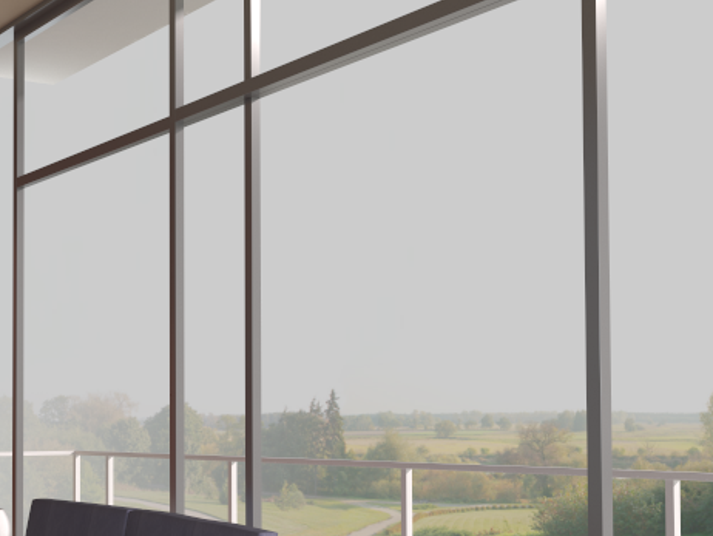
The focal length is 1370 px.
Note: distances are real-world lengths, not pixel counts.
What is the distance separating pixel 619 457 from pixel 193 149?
30.5ft

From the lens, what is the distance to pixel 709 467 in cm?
2337

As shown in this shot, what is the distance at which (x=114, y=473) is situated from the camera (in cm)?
2418

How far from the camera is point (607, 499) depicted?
3.28 m

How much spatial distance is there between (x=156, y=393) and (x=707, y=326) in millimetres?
9722

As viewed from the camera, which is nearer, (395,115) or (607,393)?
(607,393)

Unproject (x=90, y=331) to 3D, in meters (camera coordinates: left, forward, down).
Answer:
(4.77, 24.50, 1.14)

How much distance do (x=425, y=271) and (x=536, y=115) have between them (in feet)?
11.0

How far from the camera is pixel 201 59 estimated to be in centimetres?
2487

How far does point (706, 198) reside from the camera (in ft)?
78.4

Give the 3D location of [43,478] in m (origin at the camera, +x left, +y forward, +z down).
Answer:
(5.59, 24.27, 3.75)

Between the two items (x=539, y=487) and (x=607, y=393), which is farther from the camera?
(x=539, y=487)

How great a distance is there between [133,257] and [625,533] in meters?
9.94

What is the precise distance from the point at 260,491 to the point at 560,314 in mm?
19560

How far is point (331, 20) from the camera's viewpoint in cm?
2477

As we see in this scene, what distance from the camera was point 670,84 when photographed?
79.2 feet

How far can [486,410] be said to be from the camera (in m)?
23.8

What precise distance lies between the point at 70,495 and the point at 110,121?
22.1 ft

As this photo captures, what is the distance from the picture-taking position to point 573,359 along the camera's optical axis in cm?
2376

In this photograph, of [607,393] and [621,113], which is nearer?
[607,393]

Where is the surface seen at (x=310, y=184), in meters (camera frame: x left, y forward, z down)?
(0.81, 24.47, -1.47)
